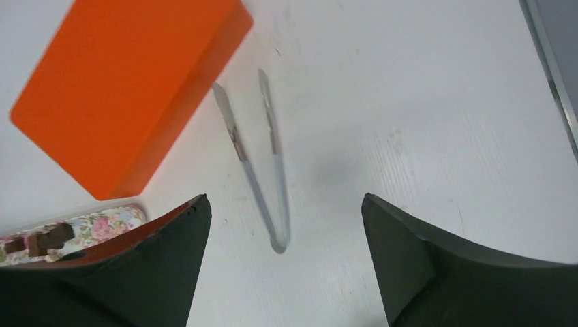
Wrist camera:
The camera is separated from the chocolate at [41, 239] by 47 centimeters.
Comparing the orange box at [123, 88] with pixel [150, 190], the nearer to the camera is the orange box at [123, 88].
Pixel [441, 116] appears at a camera distance of 37 centimeters.
Pixel [341, 107] lies at roughly 39 centimeters from the camera.
